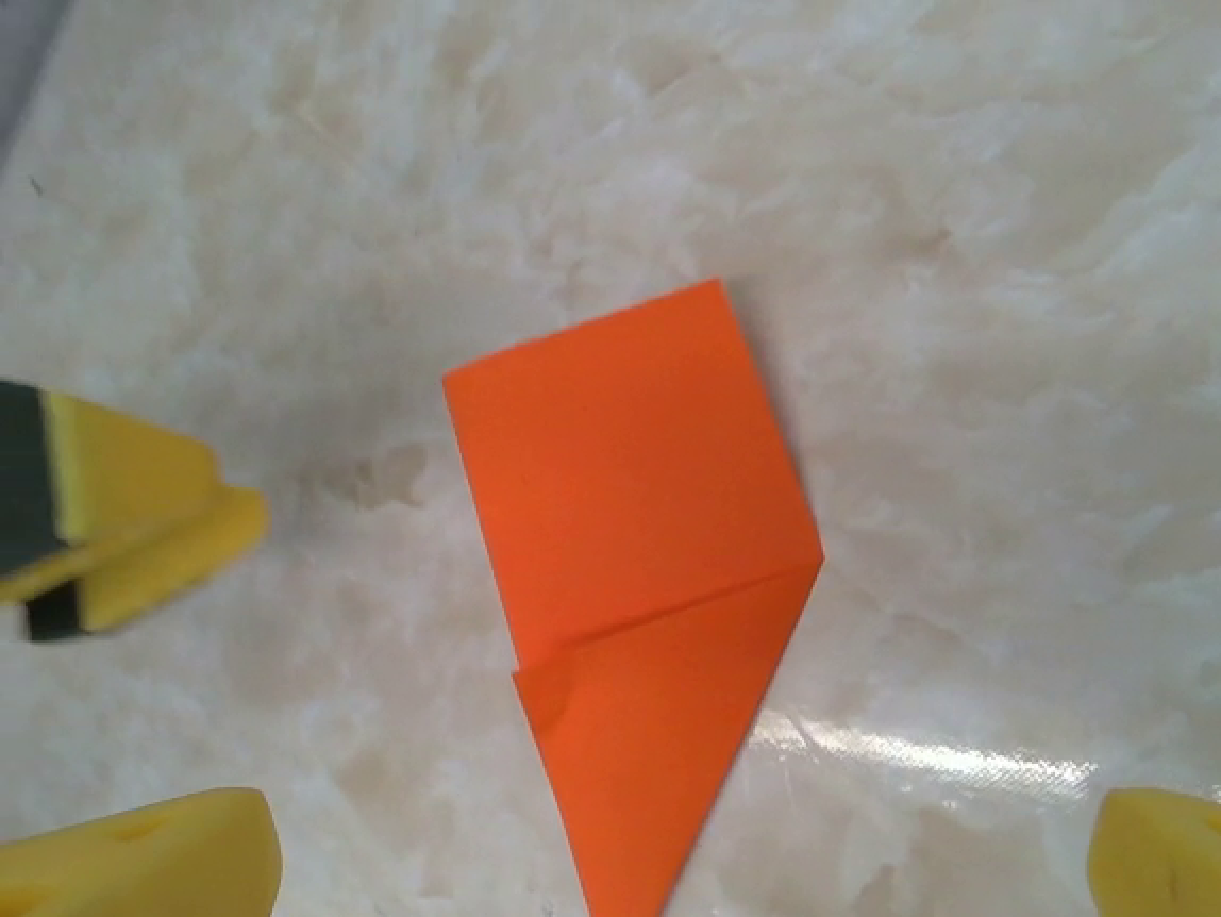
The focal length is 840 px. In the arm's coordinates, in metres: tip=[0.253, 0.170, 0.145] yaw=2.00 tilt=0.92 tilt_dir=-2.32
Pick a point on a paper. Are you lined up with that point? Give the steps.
Paper: pixel (639, 569)
Where the gripper would land if lowered vertically: (929, 834)
Error right in the picture ≈ -0.071 m
Error up in the picture ≈ 0.073 m
Picture right, in the arm's axes = (cos(yaw), sin(yaw)) = (cos(2.00), sin(2.00)) = (-0.416, 0.909)
Picture up, in the arm's axes = (-sin(yaw), cos(yaw)) = (-0.909, -0.416)
Move = error right * picture right + error up * picture up = -0.071 * (-0.416, 0.909) + 0.073 * (-0.909, -0.416) = (-0.037, -0.095) m
Target = tip + move = (0.253, 0.170) + (-0.037, -0.095) = (0.216, 0.075) m
Distance to move = sqrt((-0.037)^2 + (-0.095)^2) = 0.102 m
Lined up (within 0.02 m)? 0.102 >= 0.02, so no
